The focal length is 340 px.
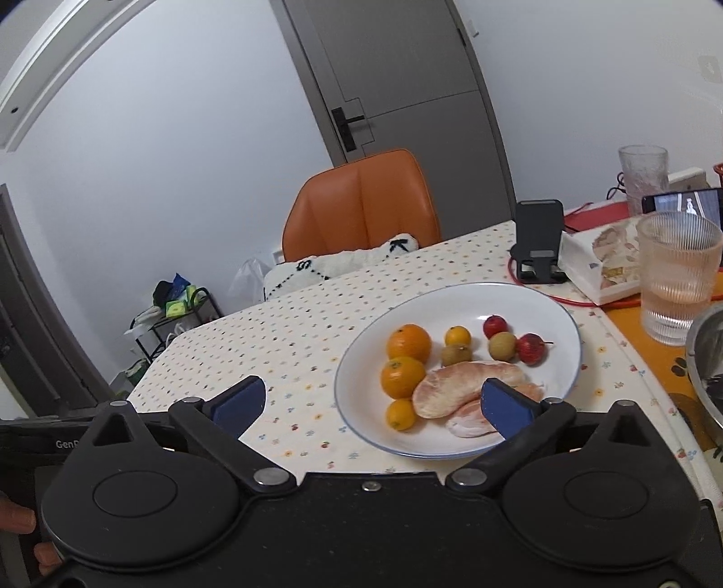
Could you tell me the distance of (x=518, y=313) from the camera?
29.4 cm

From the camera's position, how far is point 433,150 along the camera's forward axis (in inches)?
62.44

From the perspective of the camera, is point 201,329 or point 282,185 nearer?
point 201,329

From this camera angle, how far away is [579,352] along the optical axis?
8.08 inches

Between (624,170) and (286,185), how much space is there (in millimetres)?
1608

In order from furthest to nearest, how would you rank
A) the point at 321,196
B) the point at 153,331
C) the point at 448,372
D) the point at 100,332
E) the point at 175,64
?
the point at 100,332, the point at 153,331, the point at 175,64, the point at 321,196, the point at 448,372

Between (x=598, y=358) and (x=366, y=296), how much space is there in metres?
0.325

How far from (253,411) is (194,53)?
2024mm

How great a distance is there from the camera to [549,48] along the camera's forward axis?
2.461ft

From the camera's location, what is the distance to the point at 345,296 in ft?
1.681

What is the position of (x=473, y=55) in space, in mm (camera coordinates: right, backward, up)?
(514, -1327, 1229)

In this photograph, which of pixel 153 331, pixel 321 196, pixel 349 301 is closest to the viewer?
pixel 349 301

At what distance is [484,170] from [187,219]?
168.5cm

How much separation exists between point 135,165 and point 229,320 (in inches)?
67.06

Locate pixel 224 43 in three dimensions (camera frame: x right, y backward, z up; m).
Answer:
(-0.779, -1.274, 1.351)

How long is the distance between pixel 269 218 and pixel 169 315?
32.54 inches

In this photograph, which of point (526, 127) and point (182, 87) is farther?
point (182, 87)

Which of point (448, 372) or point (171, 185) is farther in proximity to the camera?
point (171, 185)

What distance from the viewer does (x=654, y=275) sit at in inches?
8.19

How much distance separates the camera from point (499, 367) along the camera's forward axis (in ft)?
0.809

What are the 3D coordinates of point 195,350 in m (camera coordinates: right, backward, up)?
(-0.310, -0.534, -0.091)

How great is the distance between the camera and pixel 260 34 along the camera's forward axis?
4.176ft

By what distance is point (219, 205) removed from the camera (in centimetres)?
169.5
